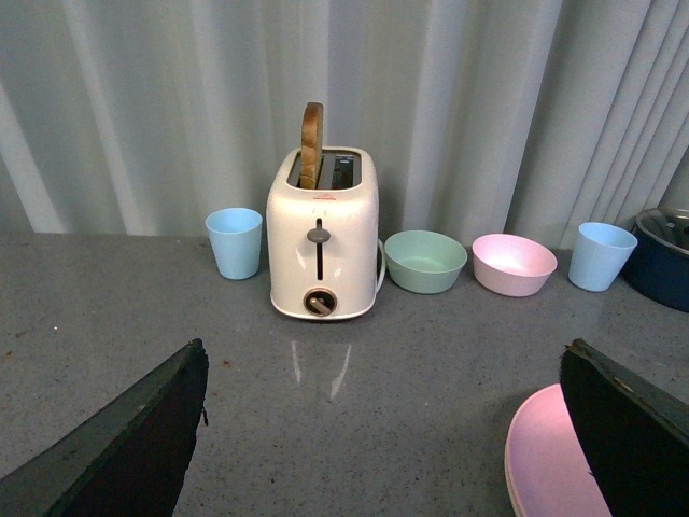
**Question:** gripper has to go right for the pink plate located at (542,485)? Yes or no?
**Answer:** yes

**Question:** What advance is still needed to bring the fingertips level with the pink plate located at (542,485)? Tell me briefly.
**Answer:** 14.0 cm forward.

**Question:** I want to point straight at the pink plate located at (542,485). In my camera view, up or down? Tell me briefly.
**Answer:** Down, in the camera frame.

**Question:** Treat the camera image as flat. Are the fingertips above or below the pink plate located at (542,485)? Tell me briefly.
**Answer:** The fingertips appear above the pink plate located at (542,485) in the camera image.

